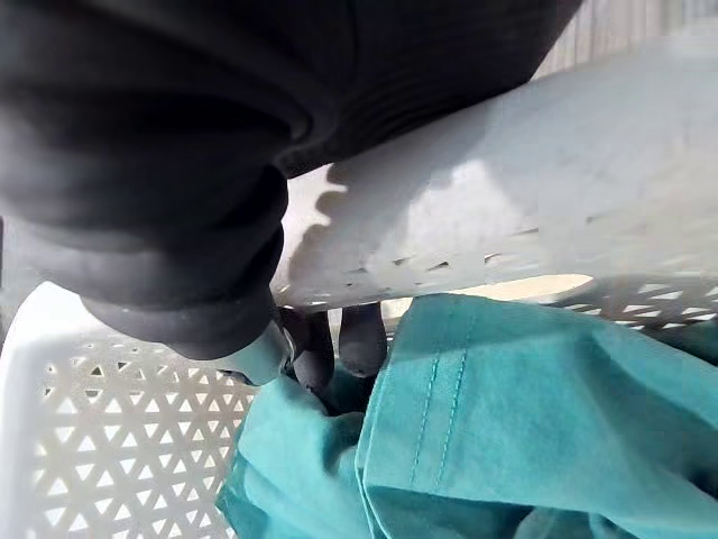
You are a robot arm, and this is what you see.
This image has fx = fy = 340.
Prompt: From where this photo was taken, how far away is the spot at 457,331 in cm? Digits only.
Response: 10.4

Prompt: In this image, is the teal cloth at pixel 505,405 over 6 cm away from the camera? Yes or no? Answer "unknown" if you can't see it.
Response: Yes.

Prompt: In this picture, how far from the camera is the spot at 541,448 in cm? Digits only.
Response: 9.0

